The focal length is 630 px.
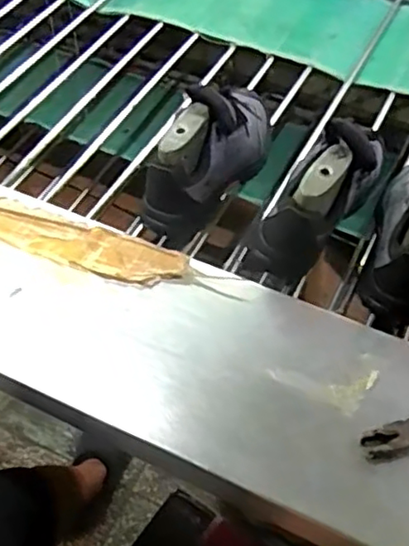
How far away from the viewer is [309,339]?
718mm

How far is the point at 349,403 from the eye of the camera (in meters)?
0.66

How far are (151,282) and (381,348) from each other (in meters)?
0.27

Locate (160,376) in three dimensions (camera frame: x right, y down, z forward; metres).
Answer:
(-0.049, 0.114, 0.674)

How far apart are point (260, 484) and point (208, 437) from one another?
70mm

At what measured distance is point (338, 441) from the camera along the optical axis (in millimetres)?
632

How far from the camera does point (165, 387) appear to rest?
66.7cm

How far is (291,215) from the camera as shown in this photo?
0.76 metres

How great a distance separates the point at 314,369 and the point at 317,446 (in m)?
0.09

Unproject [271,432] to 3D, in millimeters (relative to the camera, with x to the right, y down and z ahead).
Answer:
(67, 165, 639)

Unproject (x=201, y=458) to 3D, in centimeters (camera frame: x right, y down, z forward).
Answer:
(-0.4, 18.9, 62.5)

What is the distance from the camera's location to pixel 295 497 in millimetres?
599

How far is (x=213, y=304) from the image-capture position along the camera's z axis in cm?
72.9

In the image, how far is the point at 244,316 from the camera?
2.372 ft

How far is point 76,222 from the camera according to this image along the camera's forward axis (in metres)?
0.82
